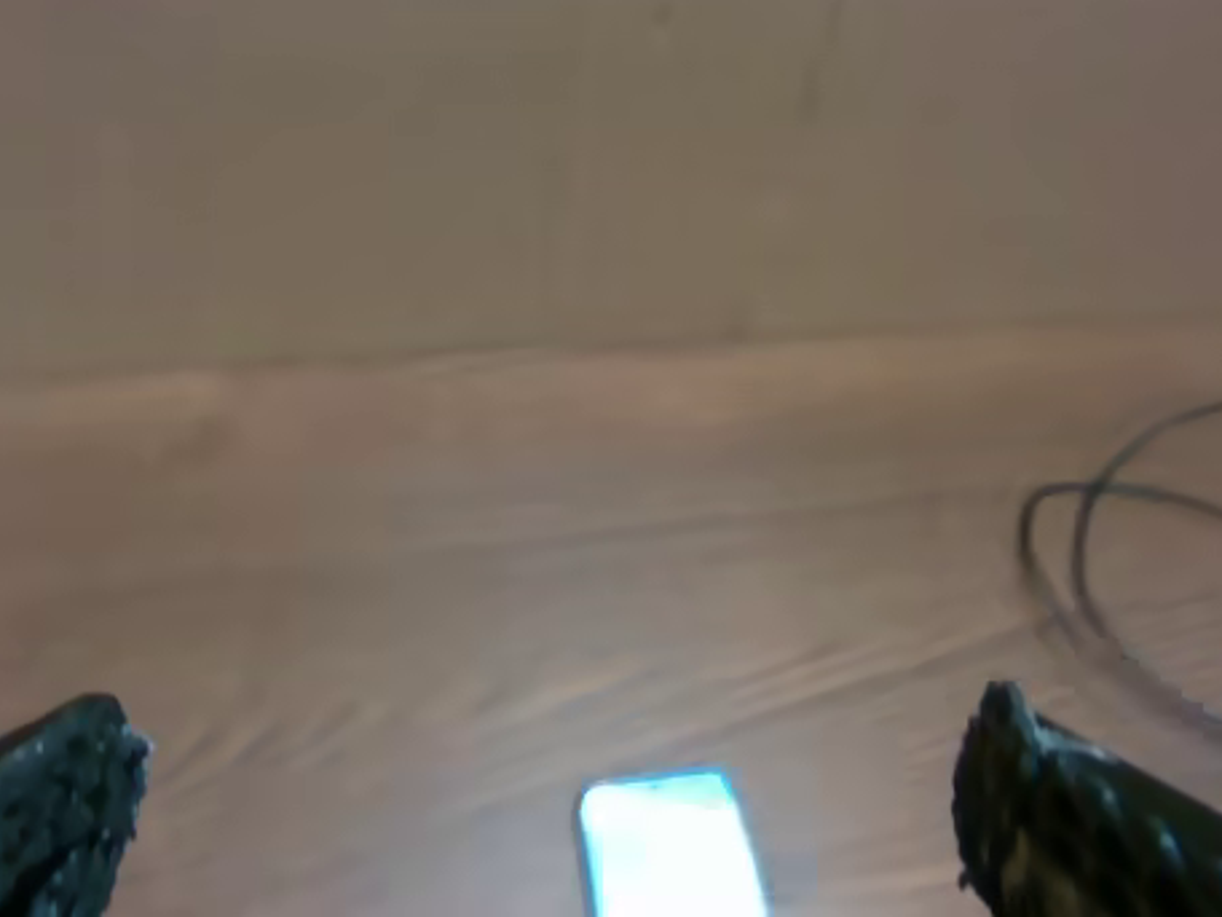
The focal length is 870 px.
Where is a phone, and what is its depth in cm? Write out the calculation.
Location: (671, 862)
Endpoints: (582, 843), (749, 843)
Apparent span = 749 - 582 = 167 px
Actual span: about 7.8 cm
Depth = focal length * actual span / apparent span = 870 * 7.8 / 167 = 40.6 cm
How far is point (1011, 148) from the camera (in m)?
0.585
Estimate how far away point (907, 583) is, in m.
0.526
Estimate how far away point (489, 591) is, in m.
0.494
